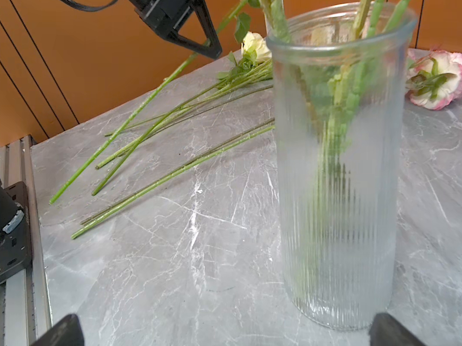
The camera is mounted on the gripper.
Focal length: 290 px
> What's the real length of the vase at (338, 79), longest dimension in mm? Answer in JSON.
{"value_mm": 208}
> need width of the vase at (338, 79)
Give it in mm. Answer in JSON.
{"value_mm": 66}
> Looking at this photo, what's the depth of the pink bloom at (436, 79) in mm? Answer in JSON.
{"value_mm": 390}
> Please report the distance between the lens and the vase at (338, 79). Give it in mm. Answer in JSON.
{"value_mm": 128}
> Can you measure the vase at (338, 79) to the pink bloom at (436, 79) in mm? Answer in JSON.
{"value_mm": 358}
